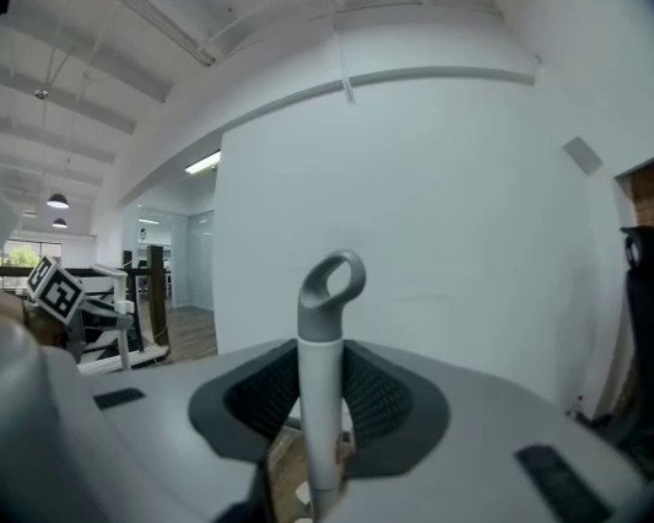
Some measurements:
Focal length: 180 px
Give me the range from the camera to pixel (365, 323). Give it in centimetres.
approximately 84.5 centimetres
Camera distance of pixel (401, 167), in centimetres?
approximately 77.6 centimetres
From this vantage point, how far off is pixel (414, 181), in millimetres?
approximately 762 millimetres
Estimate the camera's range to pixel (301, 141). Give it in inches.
approximately 37.0 inches
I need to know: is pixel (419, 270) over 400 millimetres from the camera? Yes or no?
yes
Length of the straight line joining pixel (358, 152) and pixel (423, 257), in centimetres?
approximately 59.8 centimetres
